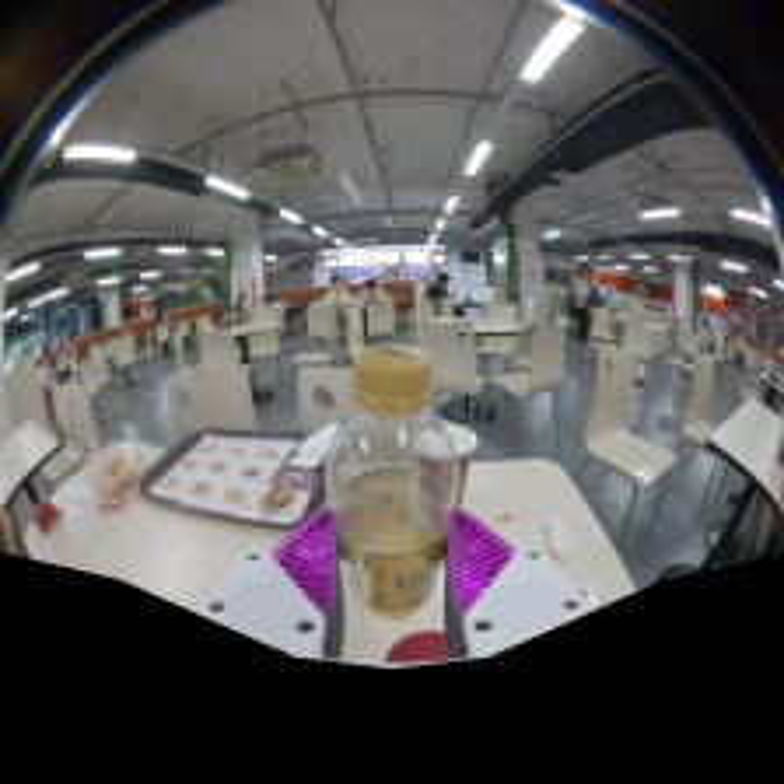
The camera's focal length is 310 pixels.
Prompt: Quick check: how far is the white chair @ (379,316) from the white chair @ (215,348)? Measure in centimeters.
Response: About 232.6 cm.

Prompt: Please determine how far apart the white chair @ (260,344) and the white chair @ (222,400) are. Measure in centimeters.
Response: Straight line: 270.7 cm.

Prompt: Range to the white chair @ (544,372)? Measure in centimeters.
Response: That's 169.2 cm.

